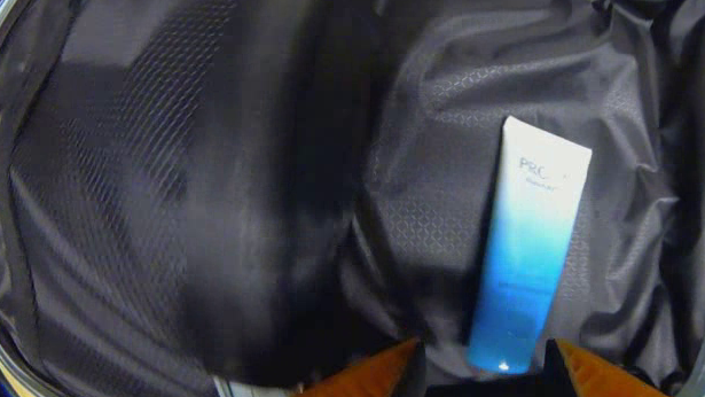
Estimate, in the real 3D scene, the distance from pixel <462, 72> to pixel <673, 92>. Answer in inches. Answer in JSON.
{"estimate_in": 4.9}
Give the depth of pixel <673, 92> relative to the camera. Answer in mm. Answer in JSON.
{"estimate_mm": 133}
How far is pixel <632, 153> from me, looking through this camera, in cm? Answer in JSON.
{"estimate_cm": 14.5}
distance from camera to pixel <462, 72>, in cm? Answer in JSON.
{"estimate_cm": 15.2}
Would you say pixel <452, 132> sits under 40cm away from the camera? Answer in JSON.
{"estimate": true}
